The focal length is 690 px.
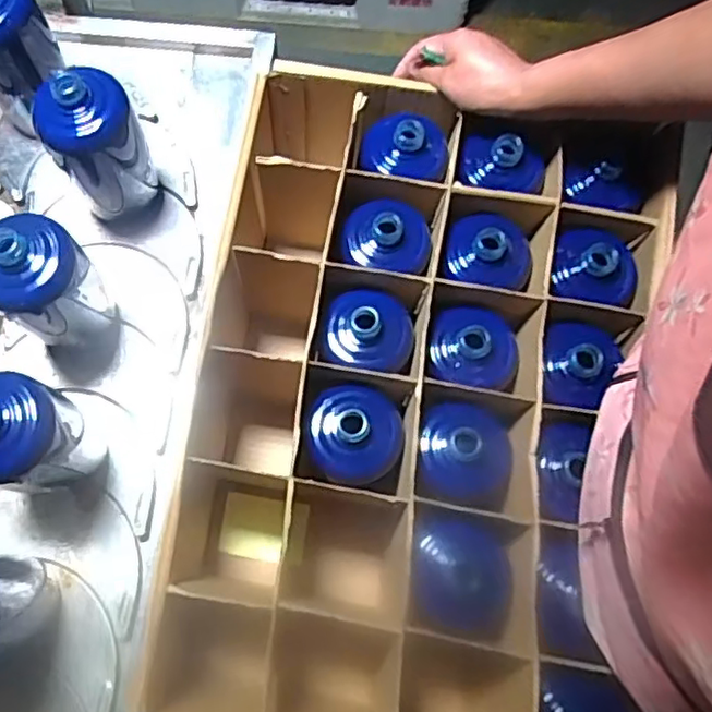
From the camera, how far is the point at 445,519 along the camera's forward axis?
554 millimetres

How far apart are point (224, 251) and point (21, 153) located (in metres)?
0.307

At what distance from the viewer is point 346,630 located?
66.6 centimetres

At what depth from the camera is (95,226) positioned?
0.658 meters

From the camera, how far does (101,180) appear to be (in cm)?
63.8

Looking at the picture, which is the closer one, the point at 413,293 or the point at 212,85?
the point at 413,293

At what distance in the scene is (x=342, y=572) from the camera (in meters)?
0.668

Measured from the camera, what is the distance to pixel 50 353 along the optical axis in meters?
0.619

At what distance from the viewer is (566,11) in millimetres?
1792

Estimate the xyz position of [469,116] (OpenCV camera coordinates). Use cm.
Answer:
(9.7, -21.3, 61.5)

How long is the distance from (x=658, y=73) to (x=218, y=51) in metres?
0.457

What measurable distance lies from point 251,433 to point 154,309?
16.6cm

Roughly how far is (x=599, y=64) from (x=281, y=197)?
1.044 feet

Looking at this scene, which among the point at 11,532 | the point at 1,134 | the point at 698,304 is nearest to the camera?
the point at 698,304

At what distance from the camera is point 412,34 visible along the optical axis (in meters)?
1.595

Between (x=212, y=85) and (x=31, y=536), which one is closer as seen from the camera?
(x=31, y=536)

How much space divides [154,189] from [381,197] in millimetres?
236

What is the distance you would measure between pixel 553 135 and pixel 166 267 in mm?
380

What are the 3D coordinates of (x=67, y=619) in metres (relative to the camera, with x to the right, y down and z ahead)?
(-0.250, 0.227, 0.576)

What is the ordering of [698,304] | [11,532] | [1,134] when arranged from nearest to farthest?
[698,304], [11,532], [1,134]

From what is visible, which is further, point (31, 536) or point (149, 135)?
point (149, 135)

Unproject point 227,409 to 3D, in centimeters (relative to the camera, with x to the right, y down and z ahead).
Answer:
(-13.7, 5.5, 71.3)

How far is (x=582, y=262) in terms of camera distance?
0.614 meters
